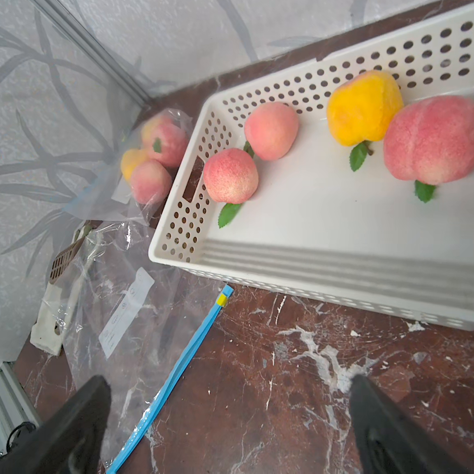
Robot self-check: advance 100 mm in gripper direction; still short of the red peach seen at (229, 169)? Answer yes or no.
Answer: Yes.
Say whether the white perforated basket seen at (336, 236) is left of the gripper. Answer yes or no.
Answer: No.
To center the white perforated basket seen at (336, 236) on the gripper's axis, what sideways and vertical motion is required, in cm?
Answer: Right by 12.0 cm, then down by 5.8 cm.
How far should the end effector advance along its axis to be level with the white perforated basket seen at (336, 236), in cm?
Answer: About 21.3 cm.
